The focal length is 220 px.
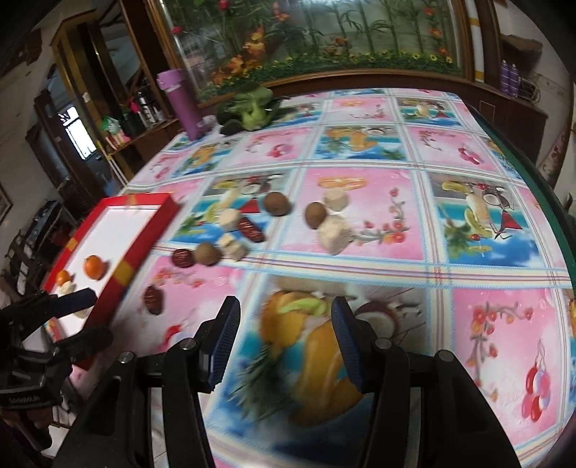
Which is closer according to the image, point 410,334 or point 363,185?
point 410,334

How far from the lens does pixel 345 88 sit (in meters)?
0.93

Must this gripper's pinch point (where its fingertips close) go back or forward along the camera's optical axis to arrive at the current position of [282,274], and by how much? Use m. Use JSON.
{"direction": "forward", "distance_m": 0.040}

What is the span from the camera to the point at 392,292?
135 mm

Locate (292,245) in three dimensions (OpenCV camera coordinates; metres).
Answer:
(0.006, 0.002, 0.186)

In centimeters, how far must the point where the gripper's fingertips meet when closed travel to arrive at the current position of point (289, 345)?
2.9

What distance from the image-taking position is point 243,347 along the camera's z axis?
137 mm

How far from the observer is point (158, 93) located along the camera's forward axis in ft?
3.63

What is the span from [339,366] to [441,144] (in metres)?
0.31

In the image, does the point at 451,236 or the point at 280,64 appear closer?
the point at 451,236

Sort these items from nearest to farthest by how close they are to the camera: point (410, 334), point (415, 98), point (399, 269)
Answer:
point (410, 334) < point (399, 269) < point (415, 98)

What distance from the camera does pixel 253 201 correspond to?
24.1 centimetres

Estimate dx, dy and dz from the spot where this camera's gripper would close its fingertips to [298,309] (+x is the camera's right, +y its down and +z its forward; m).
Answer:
(0.008, 0.008, 0.018)

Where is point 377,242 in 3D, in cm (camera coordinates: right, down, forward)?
(7.3, -0.1, 16.6)

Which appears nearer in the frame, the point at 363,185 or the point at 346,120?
the point at 363,185

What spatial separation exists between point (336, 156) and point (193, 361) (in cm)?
26.6

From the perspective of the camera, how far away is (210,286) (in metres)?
0.18

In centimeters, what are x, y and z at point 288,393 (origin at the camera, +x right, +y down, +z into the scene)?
(0.2, 8.9, 11.0)

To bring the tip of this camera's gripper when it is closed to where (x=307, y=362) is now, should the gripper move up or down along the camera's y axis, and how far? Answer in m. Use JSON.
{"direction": "down", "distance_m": 0.036}

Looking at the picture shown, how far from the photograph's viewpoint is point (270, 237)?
0.651ft

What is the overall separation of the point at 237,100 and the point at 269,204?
11.58 inches

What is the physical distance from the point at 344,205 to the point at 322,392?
15.5cm

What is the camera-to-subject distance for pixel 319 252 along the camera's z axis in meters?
0.17

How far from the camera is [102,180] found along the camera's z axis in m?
2.69

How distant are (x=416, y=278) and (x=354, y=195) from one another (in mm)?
104

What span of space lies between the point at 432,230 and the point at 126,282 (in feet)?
1.03

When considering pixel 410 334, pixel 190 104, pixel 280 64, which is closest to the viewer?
pixel 410 334
